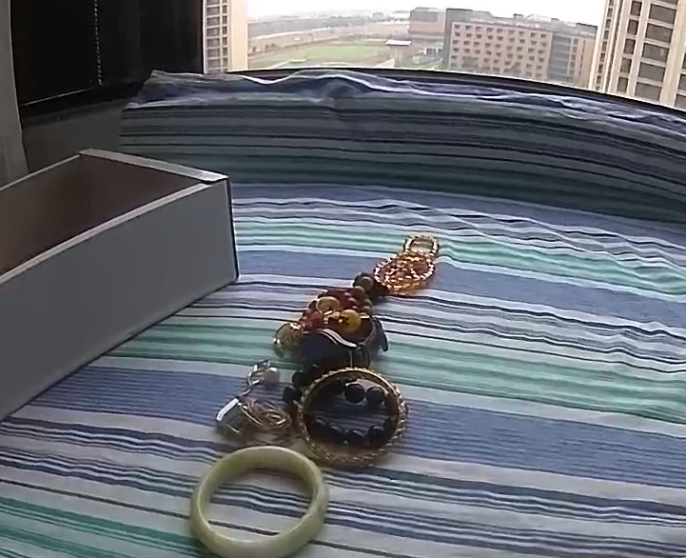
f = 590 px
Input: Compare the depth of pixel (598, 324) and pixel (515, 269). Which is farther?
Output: I'd go with pixel (515, 269).
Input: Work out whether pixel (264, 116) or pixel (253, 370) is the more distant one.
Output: Pixel (264, 116) is the farther one.
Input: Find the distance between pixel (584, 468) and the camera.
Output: I'd estimate 310 mm.
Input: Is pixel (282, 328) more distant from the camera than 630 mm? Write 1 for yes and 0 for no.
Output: 0
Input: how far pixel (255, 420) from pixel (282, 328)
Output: Around 105 mm.
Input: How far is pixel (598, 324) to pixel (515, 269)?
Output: My estimate is 110 mm.
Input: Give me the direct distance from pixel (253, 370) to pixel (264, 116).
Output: About 493 mm, straight-line.
